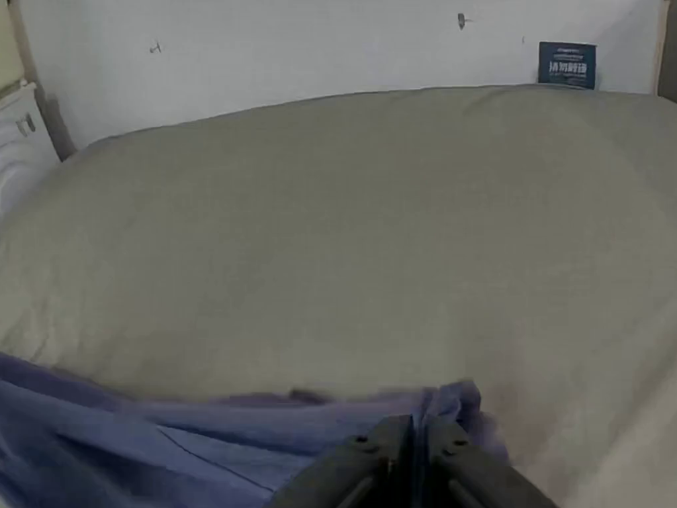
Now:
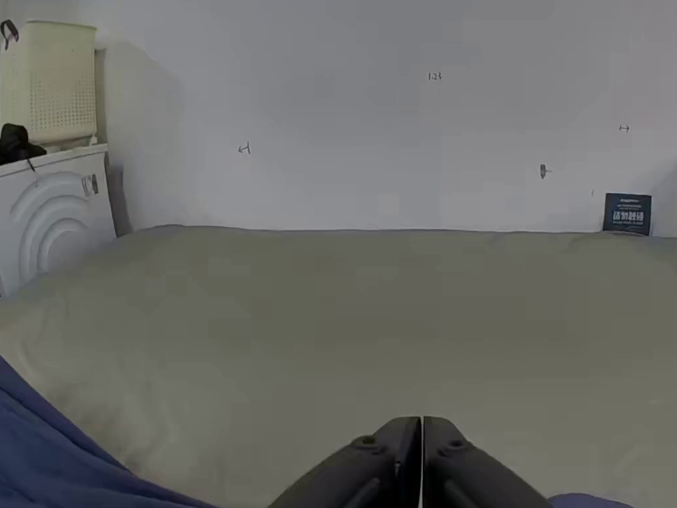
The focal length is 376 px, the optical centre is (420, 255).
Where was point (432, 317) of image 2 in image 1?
[282, 192]
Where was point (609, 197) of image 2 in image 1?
[544, 46]
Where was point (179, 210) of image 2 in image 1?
[111, 121]
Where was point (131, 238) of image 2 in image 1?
[72, 164]
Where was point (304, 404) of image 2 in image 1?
[139, 295]
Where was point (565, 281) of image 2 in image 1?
[451, 140]
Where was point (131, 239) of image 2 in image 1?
[69, 163]
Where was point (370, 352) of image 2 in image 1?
[209, 236]
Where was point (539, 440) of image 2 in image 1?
[316, 327]
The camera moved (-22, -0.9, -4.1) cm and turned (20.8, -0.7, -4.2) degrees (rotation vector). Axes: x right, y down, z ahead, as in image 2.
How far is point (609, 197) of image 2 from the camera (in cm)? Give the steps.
Match in image 1: (544, 46)
Lens distortion: too large to triangulate
Depth by eye: about 111.5 cm
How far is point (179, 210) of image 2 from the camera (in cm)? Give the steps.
Match in image 1: (111, 121)
Lens distortion: too large to triangulate
Depth by eye: about 123.3 cm
